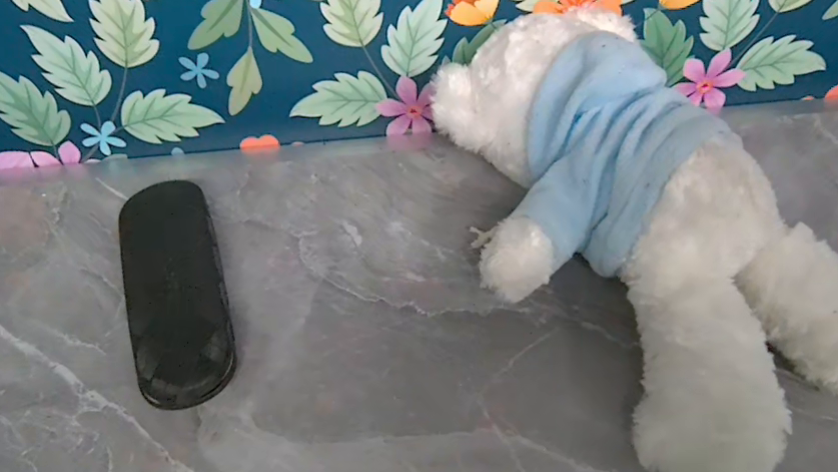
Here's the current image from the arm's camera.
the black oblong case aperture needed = 60 millimetres
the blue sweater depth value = 377 millimetres
